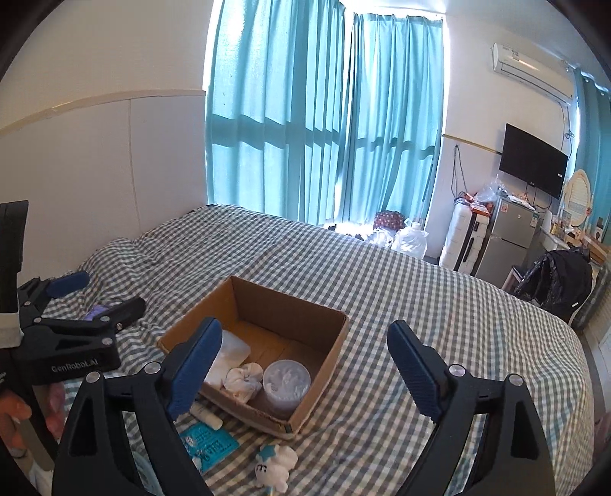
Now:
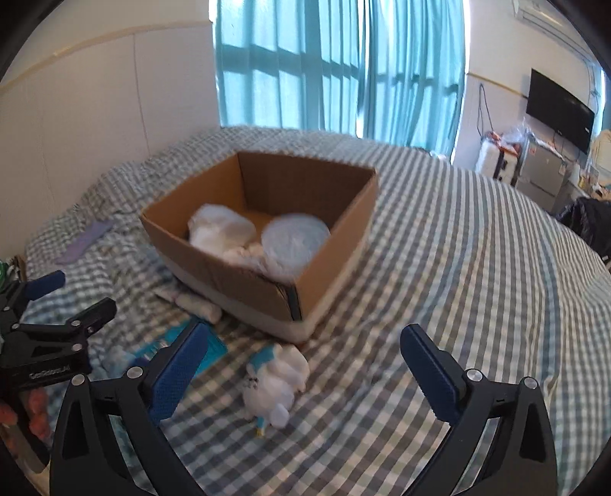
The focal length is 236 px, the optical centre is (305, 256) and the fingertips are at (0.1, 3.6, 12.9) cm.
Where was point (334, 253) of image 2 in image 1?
[312, 393]
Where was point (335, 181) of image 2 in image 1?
[314, 318]
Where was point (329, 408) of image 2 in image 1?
[311, 479]
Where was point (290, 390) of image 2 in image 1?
[286, 471]
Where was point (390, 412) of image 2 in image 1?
[350, 481]
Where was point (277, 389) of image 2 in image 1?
[279, 471]
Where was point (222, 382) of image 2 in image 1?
[237, 464]
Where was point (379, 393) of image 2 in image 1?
[343, 469]
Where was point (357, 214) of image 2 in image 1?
[332, 357]
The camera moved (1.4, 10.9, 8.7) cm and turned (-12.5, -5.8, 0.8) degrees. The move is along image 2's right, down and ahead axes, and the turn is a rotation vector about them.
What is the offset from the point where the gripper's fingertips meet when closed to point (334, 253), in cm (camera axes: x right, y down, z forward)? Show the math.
Same point in image 1: (312, 393)
Lens distortion: too large to triangulate
Depth ≈ 18.6 cm
Right of the camera = (x - centre x) · depth / focal length = (334 - 305) · 18.6 / 236 = 2.3 cm
Down from the camera = (y - centre y) · depth / focal length = (253 - 256) · 18.6 / 236 = -0.2 cm
Offset = (right, down, depth) - fingertips = (2.3, -0.2, 18.6) - (0.1, 3.6, 12.9) = (2.2, -3.8, 5.7) cm
Would closing now pinch that exact spot? no
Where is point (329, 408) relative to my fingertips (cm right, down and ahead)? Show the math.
Same point in image 1: (311, 479)
Lens distortion: too large to triangulate
Depth ≈ 16.5 cm
Right of the camera ≈ 2.0 cm
Down from the camera ≈ 12.6 cm
Offset = (right, down, depth) - fingertips = (2.0, 12.6, 16.5) - (0.1, 3.6, 12.9) = (1.9, 9.0, 3.6) cm
Would closing now pinch that exact spot? no
